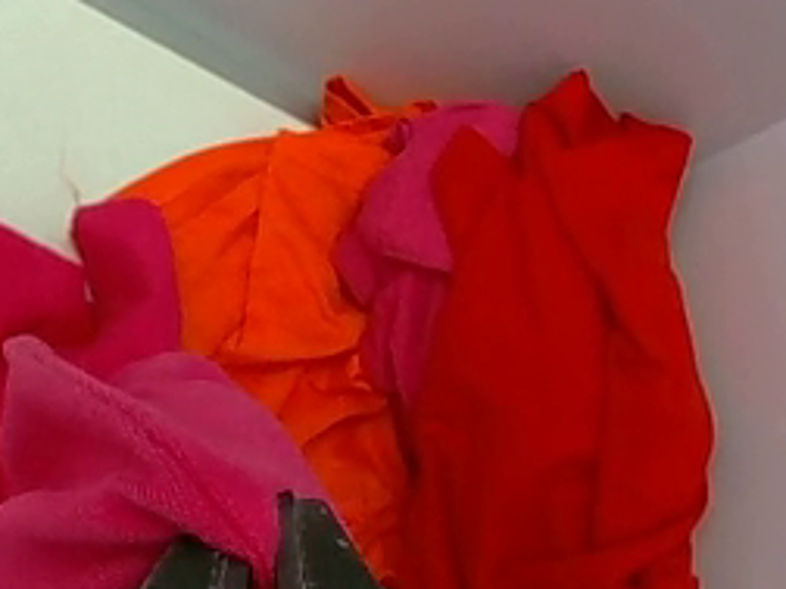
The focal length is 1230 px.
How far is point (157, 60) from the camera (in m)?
0.633
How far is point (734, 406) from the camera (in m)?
0.584
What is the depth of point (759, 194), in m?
0.627
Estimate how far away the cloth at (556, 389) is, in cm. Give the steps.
Actual span ≈ 12.8 cm
Edges: (424, 381), (707, 400)
Span in pixels = sqrt((707 - 424)^2 + (400 - 381)^2) = 284 px
Distance from the camera = focal length * actual span / span in pixels = 1230 * 12.8 / 284 = 55.4 cm
